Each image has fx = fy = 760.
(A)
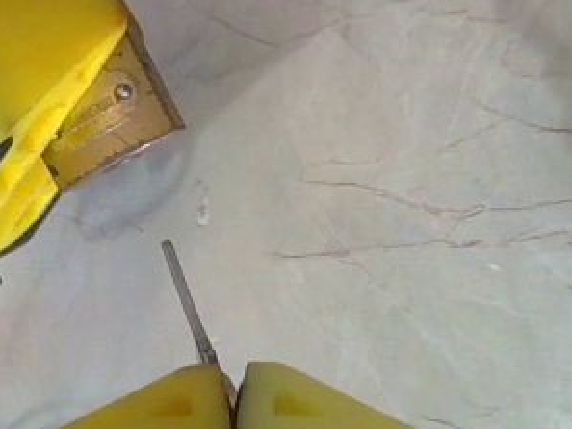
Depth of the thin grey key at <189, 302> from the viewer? ~21.5 centimetres
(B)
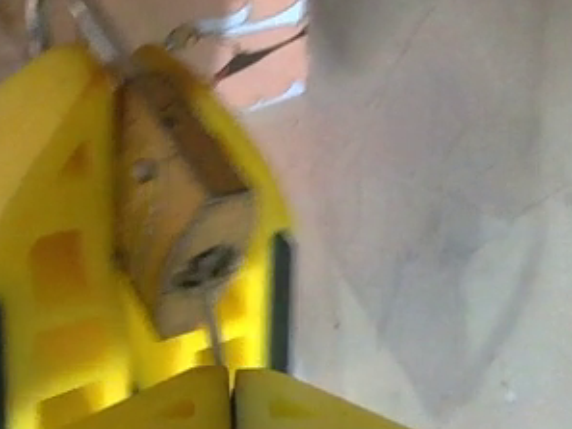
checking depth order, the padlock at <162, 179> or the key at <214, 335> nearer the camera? the padlock
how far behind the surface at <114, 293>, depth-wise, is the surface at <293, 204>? ~23.3 centimetres
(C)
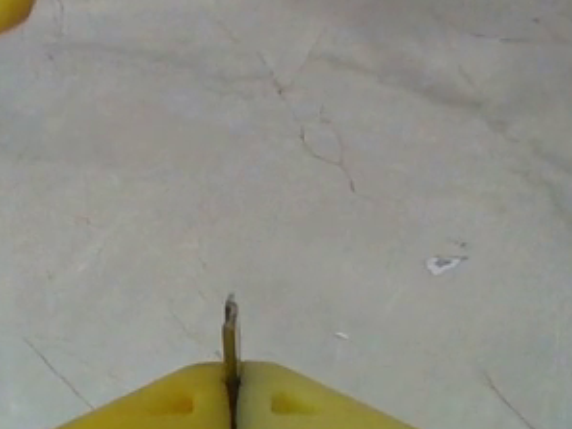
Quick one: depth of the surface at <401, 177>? ~24.1 centimetres
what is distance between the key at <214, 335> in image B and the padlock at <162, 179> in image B ~3.1 centimetres
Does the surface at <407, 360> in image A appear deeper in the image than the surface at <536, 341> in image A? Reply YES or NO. YES
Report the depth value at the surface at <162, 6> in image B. ~16.9 centimetres
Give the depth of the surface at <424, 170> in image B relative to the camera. ~21.0 centimetres
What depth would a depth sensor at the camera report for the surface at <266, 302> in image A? ~19.0 centimetres
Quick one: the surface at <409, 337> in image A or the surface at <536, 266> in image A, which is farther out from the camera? the surface at <409, 337> in image A
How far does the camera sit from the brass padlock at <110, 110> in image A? ~15.0 centimetres
